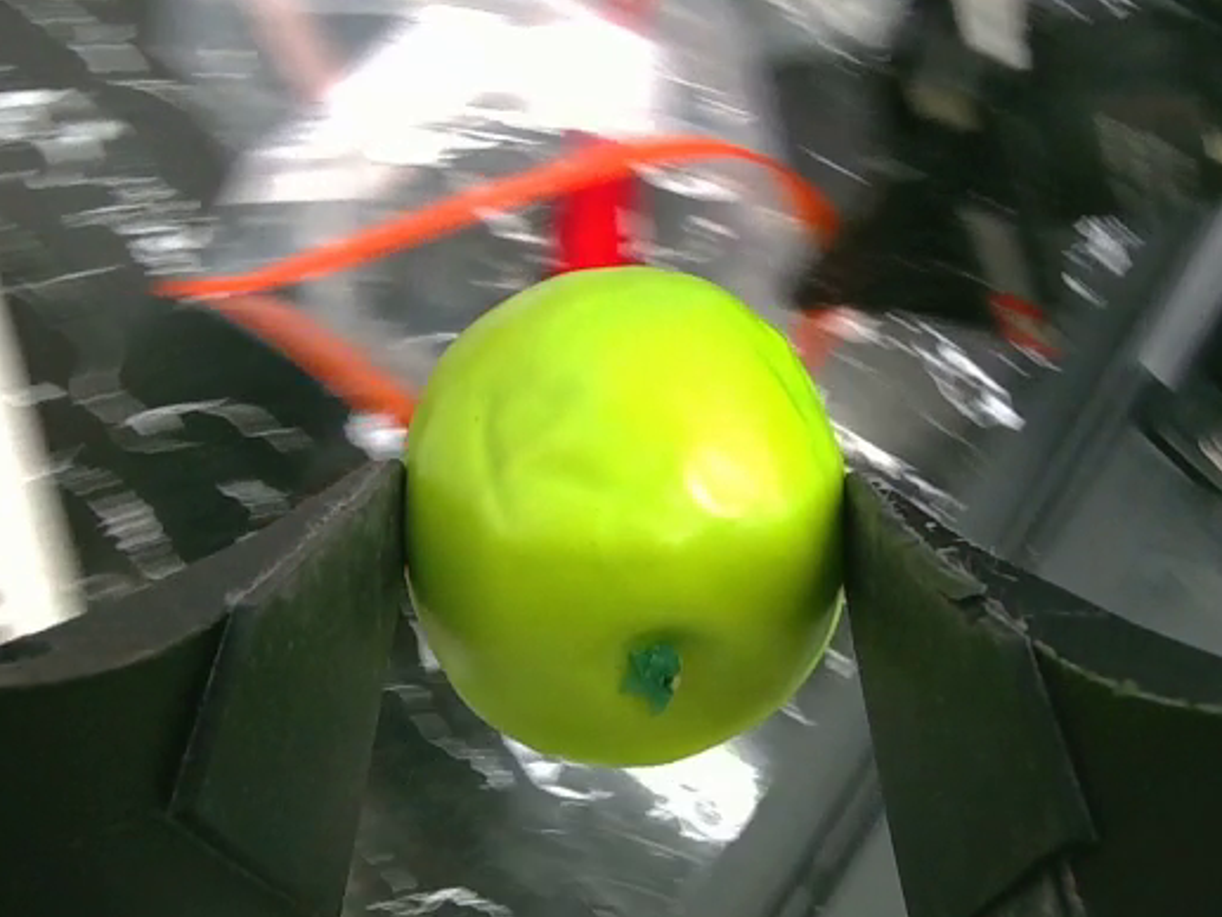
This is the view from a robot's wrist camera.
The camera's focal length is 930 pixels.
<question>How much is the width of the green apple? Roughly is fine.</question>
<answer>6 centimeters.</answer>
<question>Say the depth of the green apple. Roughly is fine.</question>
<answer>12 centimeters.</answer>
